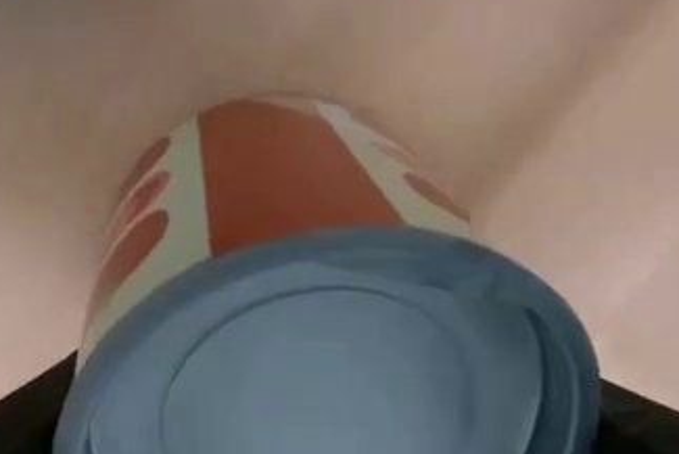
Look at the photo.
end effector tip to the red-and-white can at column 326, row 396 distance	2.6 cm
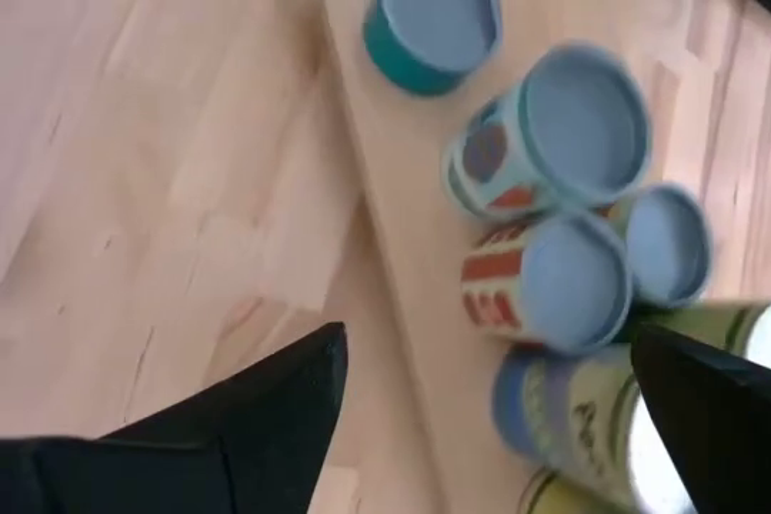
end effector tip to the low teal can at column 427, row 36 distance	17.3 cm
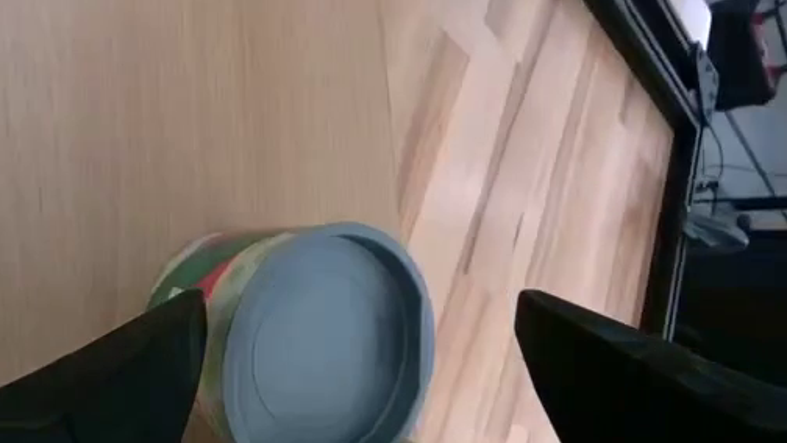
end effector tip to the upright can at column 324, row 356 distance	3.1 cm
